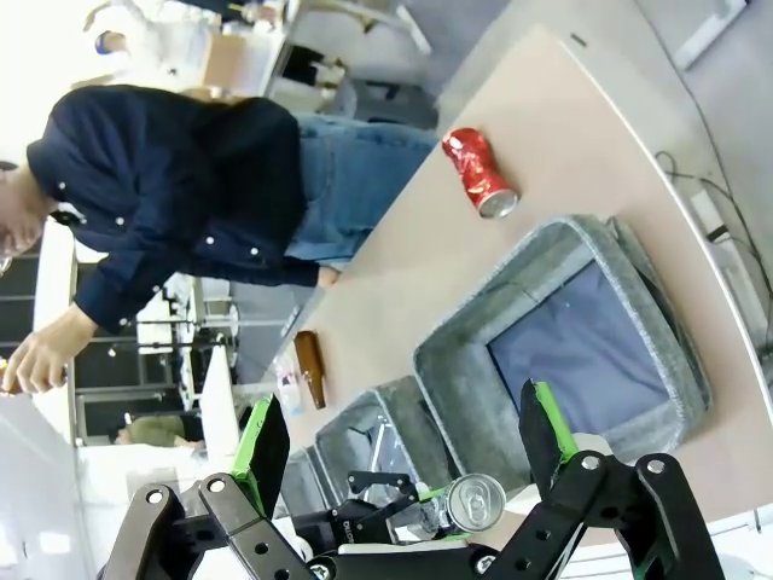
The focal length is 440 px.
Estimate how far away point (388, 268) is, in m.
0.78
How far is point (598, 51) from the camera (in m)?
1.13
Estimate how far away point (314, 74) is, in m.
2.10
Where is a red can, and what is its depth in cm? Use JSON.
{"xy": [481, 172], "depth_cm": 51.6}
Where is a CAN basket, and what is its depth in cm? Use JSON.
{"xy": [544, 259], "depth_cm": 42.4}
